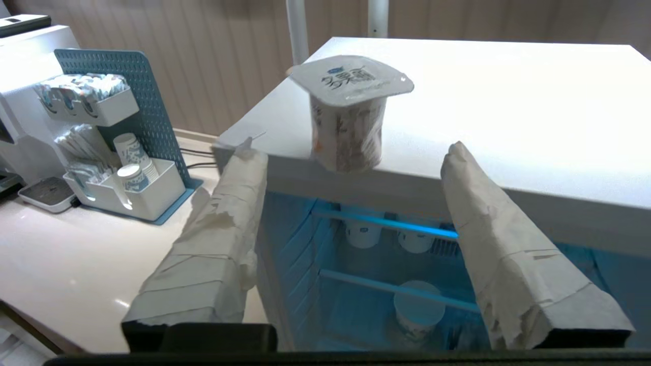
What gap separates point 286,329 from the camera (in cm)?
44.5

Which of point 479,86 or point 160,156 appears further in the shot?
point 160,156

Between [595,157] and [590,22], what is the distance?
1.790 ft

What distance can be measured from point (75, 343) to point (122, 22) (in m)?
0.956

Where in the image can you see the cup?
[350,115]

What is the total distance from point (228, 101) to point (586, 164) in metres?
1.008

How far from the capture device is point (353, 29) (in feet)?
2.524

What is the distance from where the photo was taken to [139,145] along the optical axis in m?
0.906

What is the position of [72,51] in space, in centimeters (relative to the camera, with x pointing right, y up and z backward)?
(-65.7, 34.3, -85.2)

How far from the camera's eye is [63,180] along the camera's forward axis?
1039 mm

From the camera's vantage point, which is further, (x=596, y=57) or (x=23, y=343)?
(x=23, y=343)

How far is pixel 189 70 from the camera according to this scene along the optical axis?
1050 millimetres

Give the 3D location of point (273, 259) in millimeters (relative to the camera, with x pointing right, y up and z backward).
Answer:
(-56, -82, -356)

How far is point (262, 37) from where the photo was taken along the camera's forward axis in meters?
0.877

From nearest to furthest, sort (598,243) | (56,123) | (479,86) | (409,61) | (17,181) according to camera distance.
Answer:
(598,243) < (479,86) < (409,61) < (56,123) < (17,181)

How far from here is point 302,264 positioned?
1.400ft

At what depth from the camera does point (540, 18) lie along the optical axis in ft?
1.999

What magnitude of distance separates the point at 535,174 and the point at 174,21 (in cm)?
106.6
